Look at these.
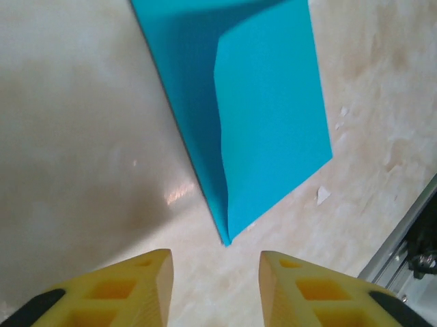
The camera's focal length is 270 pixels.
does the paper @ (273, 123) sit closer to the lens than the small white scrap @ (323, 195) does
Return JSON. {"value": true}
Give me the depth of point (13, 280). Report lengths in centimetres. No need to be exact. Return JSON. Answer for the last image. {"value_cm": 9}
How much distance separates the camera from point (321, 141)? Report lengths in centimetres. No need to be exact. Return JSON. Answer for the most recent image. {"value_cm": 17}
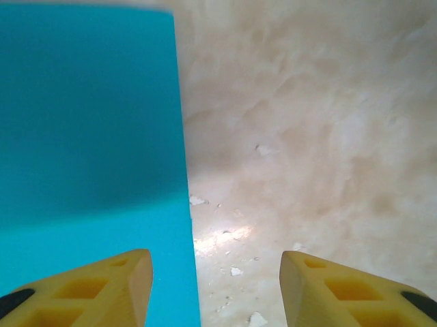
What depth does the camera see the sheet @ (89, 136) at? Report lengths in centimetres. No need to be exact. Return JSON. {"value_cm": 13}
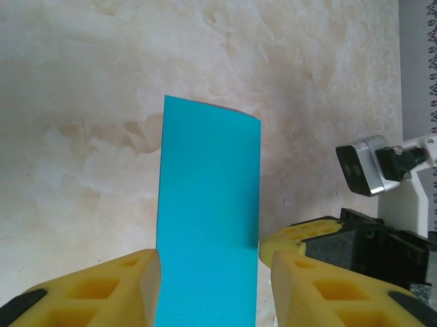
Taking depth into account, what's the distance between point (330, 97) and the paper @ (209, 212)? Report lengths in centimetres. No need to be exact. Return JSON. {"value_cm": 24}
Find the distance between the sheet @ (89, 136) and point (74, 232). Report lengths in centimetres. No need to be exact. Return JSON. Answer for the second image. {"value_cm": 5}
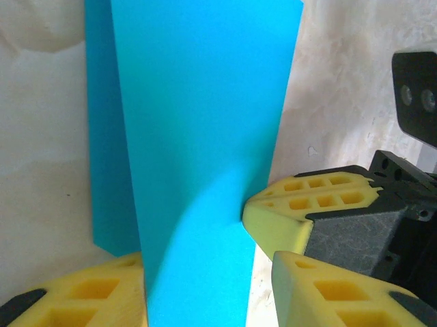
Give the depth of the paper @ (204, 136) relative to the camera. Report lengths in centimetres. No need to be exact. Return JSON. {"value_cm": 11}
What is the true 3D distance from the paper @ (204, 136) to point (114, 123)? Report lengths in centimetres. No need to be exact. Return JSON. {"value_cm": 4}
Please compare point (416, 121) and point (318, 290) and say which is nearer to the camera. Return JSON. {"value": "point (318, 290)"}
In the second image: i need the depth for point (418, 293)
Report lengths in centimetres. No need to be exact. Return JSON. {"value_cm": 6}
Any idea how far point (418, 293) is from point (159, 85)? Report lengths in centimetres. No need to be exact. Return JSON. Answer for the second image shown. {"value_cm": 13}
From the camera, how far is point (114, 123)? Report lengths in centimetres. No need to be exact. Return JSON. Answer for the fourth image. {"value_cm": 8}
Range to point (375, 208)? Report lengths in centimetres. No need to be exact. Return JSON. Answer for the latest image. {"value_cm": 11}
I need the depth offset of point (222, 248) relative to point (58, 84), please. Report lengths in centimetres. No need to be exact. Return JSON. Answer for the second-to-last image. {"value_cm": 7}
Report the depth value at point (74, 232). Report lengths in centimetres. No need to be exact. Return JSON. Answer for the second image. {"value_cm": 13}
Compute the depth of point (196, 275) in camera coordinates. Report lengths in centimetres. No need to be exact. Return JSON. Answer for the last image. {"value_cm": 13}
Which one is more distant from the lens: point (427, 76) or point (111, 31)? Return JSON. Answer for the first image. {"value": "point (427, 76)"}
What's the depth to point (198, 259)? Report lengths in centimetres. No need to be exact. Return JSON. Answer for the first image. {"value_cm": 13}
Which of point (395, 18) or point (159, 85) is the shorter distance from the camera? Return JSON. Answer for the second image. {"value": "point (159, 85)"}
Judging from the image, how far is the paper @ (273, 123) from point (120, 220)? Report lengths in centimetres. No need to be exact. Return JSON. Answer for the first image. {"value_cm": 9}
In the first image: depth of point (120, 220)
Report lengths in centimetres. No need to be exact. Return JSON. {"value_cm": 10}
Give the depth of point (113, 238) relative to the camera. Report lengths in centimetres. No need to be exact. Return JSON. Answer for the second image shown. {"value_cm": 14}
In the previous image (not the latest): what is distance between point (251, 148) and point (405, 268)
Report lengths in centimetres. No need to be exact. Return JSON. {"value_cm": 14}
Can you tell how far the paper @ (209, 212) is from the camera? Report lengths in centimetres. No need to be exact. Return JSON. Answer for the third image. {"value_cm": 21}
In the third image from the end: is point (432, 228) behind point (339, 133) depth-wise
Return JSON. {"value": true}
